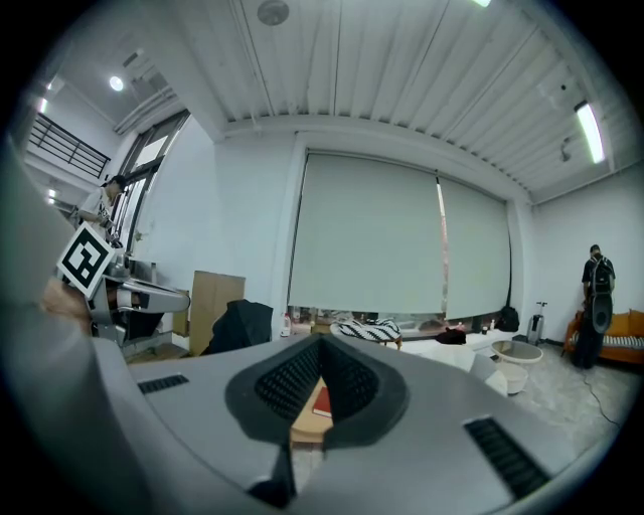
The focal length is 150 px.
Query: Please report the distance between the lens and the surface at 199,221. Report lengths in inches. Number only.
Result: 53.2
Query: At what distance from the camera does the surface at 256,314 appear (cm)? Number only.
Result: 94.3
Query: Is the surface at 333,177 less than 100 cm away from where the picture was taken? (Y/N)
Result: N
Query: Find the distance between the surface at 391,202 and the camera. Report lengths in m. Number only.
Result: 1.558
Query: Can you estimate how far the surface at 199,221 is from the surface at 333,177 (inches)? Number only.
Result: 61.8
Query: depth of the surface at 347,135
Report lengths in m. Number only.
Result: 1.423
